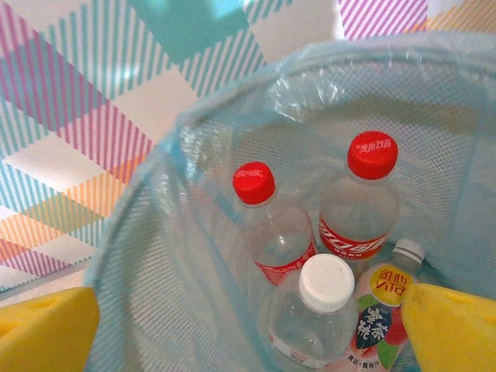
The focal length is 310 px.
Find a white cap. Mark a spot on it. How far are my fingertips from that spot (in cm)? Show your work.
Where the fingertips would meet: pixel (249, 301), depth ~ 9.3 cm
White cap: pixel (326, 277), depth ~ 18.1 cm
Ahead = object depth - fingertip depth = 18.1 - 9.3 = 8.8 cm
Right of the fingertips ~ 4.8 cm
Down from the fingertips ~ 1.9 cm
Distance = sqrt(ahead**2 + right**2 + down**2) = sqrt(8.8**2 + 4.8**2 + 1.9**2) = 10.2 cm
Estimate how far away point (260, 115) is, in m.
0.228
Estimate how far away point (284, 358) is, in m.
0.261
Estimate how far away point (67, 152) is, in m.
0.392
